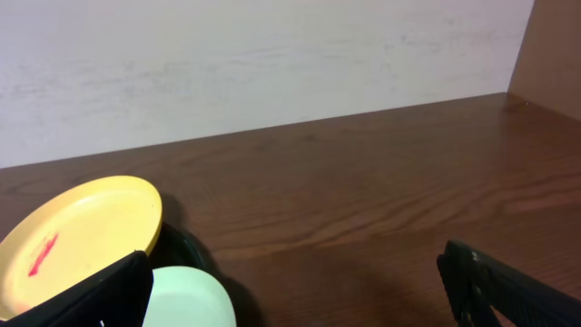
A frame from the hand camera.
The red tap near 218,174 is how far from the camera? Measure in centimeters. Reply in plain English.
This photo doesn't show any red tap.
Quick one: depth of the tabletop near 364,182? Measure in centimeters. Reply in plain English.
Somewhere near 42.2 cm.
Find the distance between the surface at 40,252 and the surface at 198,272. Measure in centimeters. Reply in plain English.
Straight line: 22.0 cm.
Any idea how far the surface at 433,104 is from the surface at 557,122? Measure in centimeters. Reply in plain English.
Around 21.3 cm, point to point.
